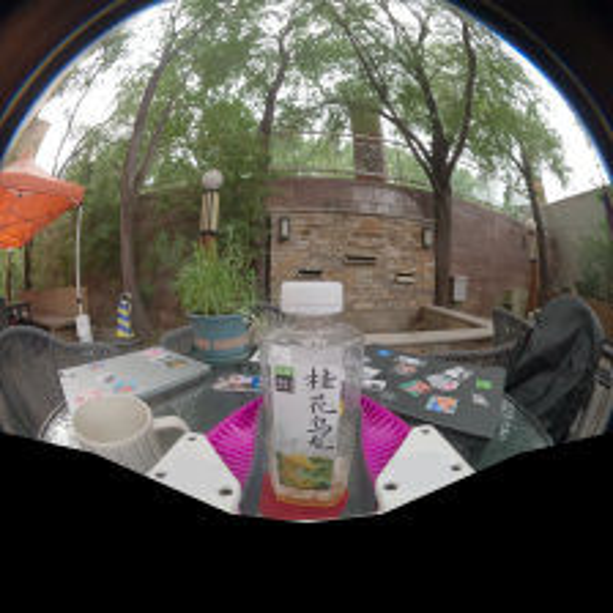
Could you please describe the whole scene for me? A clear plastic bottle with a white cap and a label with Chinese writing is held up close to the camera between magenta gripper fingers. Behind it is an outdoor table with a light-coloured mug, a potted plant and two sticker-covered laptops, with chairs around it. Farther back are a stone-faced wall, tall green trees and an orange canopy on the left.
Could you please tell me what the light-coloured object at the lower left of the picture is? It is a ribbed mug with a handle.
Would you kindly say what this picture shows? It shows a gripper with magenta fingers at a clear bottle over an outdoor patio table, with trees and a wall in the background.
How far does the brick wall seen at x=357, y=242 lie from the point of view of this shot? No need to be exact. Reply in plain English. It's 3.09 m away.
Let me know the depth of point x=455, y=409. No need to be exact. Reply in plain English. 0.24 m from the camera.
